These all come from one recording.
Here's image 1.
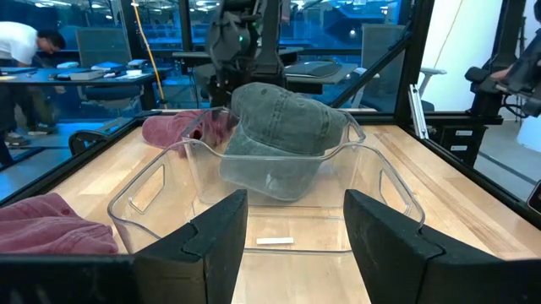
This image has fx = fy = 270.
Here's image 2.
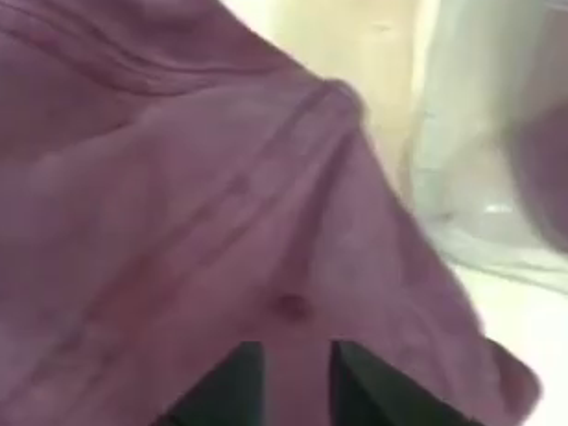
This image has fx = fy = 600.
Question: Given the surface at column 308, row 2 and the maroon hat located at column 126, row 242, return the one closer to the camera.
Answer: maroon hat located at column 126, row 242

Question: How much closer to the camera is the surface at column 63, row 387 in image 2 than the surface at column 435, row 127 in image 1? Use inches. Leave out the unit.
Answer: 23.6

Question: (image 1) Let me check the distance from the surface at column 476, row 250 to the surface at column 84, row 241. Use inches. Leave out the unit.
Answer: 13.1

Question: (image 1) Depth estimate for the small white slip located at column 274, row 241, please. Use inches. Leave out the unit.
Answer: 13.3

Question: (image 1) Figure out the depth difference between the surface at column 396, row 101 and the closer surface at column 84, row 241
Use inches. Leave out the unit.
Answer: 18.6

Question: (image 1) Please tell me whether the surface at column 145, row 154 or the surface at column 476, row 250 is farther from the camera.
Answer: surface at column 145, row 154

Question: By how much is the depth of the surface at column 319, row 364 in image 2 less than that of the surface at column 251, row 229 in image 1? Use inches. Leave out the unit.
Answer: 7.1

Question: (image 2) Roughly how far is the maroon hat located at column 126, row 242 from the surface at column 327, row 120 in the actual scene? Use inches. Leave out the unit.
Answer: 2.9

